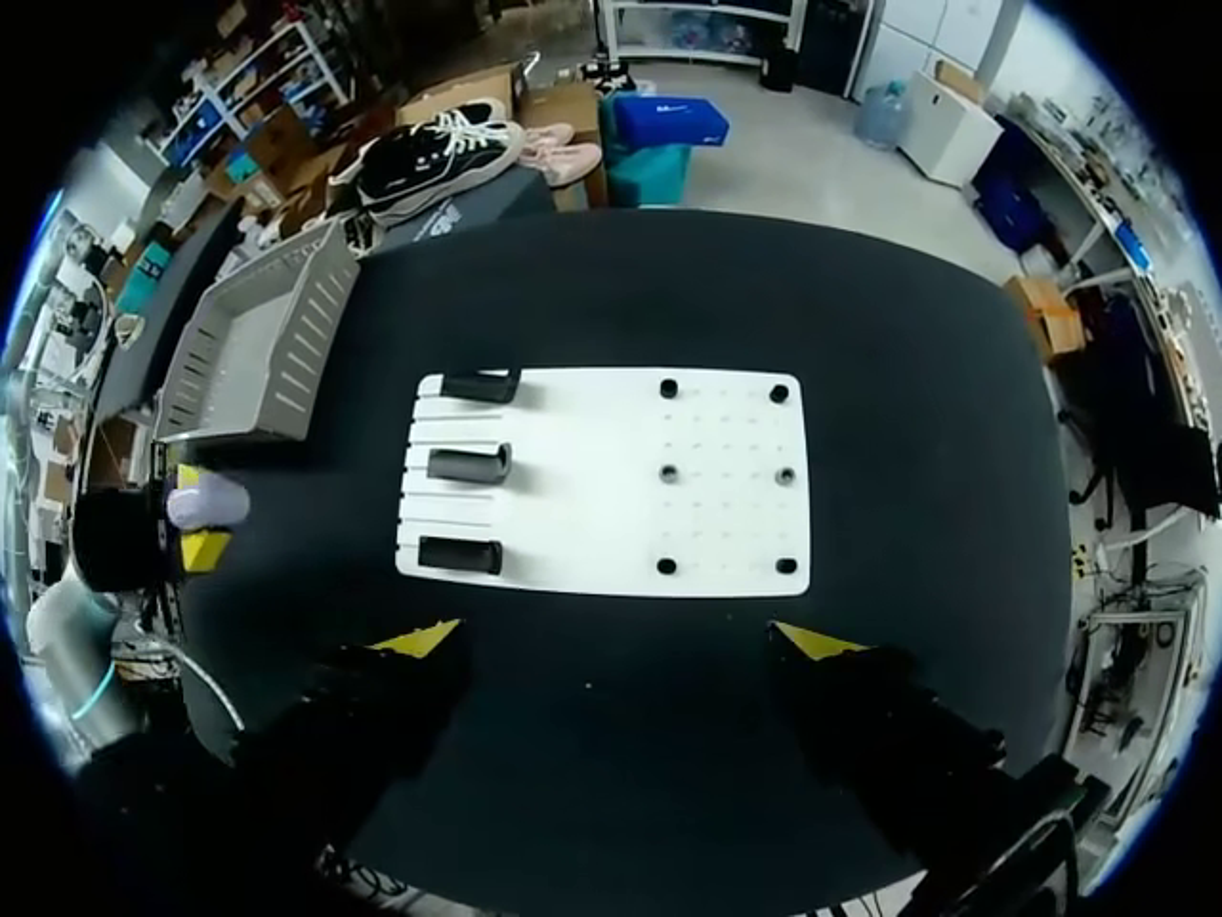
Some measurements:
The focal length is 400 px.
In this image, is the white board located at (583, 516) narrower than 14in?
yes

